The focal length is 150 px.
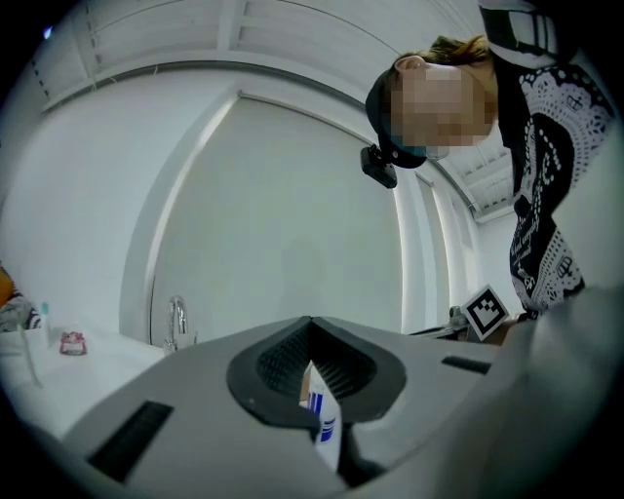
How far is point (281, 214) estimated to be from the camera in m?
0.78

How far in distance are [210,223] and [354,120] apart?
1.52 meters

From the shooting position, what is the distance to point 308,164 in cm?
92.7

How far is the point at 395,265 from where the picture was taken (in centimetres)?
104.5

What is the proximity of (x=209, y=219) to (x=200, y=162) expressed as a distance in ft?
1.24

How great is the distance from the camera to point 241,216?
694 millimetres

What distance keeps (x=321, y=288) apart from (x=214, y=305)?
0.53 metres

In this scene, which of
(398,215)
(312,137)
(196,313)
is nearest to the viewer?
(196,313)

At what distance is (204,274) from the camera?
0.57m

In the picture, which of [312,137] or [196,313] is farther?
[312,137]

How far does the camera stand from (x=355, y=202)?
1.01 m

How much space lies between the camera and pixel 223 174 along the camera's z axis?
69.5cm

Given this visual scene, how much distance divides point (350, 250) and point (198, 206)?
2.912 feet

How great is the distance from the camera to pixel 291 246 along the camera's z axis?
2.500 feet

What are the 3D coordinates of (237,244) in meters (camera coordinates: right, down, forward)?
(-0.358, -0.018, 0.662)

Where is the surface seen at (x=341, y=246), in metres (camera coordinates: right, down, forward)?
(0.180, -0.011, 0.883)

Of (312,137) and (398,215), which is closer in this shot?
(312,137)

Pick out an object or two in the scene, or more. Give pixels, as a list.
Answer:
- thin white blue-striped strip [329,413]
